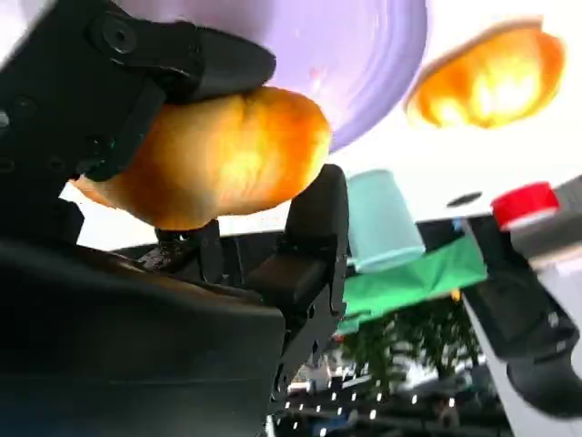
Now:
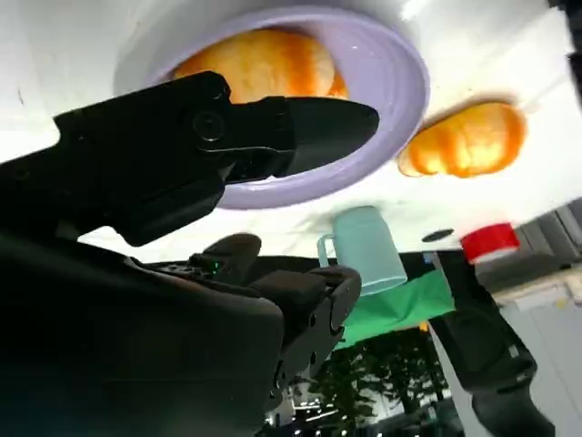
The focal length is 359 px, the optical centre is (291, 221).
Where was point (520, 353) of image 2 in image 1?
[560, 321]
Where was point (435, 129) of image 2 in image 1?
[449, 69]
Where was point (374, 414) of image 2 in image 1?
[408, 380]
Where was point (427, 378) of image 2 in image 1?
[462, 345]
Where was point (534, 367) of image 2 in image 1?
[576, 335]
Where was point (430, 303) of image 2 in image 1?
[460, 272]
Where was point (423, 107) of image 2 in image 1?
[427, 36]
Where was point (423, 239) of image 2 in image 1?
[448, 205]
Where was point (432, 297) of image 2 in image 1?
[462, 265]
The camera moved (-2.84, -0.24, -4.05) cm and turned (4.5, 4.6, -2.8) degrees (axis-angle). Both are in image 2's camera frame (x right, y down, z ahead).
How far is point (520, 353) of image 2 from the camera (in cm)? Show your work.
Match in image 1: (560, 321)
Lens distortion: small
Corrected for the turn = (560, 321) rotated by (-4.5, -4.6, 2.8) degrees = (518, 358)
Parallax in y = 358 − 353 = 5 px, too small to triangulate
Estimated depth ≈ 112.3 cm
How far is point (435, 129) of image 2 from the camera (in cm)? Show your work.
Match in image 1: (449, 69)
Lens distortion: small
Corrected for the turn = (449, 69) rotated by (-4.5, -4.6, 2.8) degrees = (418, 112)
Parallax in x = 418 − 435 = -17 px
Pixels from centre = 418 − 291 = 127 px
Depth = (focal length × move right − pixels from centre × move ahead) / parallax = (359 × (-2.84) − 127 × (-4.05)) / (-17) = (-1019.56 − (-514.35)) / (-17) = -505.21 / (-17) = 29.7 cm
